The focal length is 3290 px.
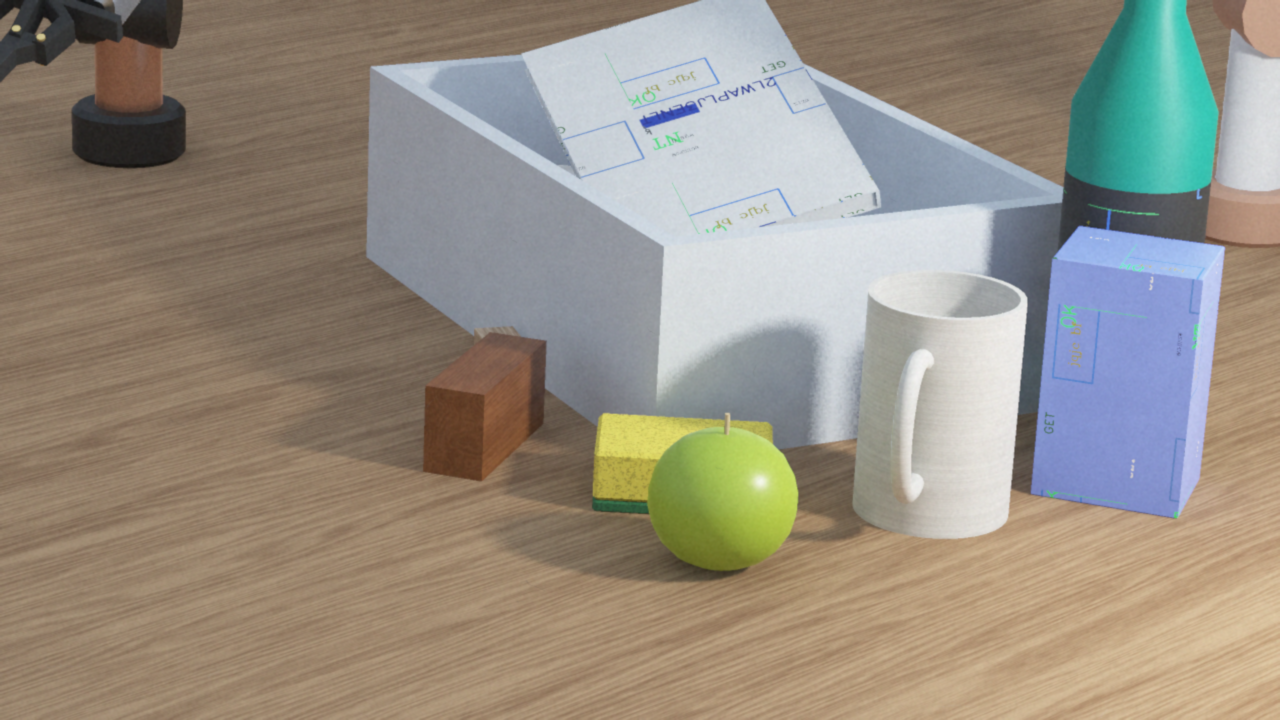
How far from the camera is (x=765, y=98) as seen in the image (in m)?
1.870

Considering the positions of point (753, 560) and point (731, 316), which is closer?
point (753, 560)

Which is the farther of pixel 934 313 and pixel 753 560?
pixel 934 313

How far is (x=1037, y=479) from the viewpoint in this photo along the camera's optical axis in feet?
5.533

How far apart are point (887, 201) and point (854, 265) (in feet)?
0.740

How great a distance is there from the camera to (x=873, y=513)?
1.640m

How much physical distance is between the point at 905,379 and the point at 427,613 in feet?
0.844

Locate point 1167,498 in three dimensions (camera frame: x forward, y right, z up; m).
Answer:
(1.666, 0.267, -0.070)

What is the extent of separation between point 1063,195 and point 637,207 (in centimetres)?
24.0

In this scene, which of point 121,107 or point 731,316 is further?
point 121,107

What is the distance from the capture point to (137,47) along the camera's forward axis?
216.2 cm

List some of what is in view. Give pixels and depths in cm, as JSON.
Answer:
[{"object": "box", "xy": [1126, 371], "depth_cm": 165.3}, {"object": "book", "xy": [701, 121], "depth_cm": 186.2}]

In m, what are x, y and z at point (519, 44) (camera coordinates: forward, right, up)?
(2.546, -0.093, 0.244)

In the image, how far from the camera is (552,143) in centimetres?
203.8

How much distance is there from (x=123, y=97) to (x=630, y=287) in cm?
59.3

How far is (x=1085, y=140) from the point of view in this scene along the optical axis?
1.696 m

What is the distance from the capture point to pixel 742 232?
1.692 meters

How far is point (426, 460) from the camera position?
1679mm
